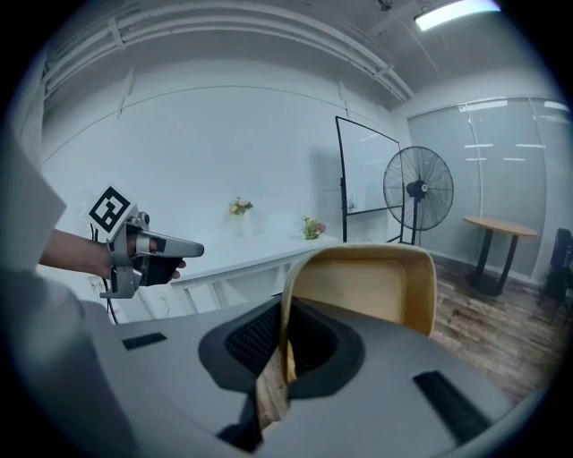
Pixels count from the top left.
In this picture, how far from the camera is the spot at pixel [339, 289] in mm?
It's roughly 135 mm from the lens.
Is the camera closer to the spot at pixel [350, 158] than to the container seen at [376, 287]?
no
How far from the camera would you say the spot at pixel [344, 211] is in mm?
Its depth is about 1121 mm.
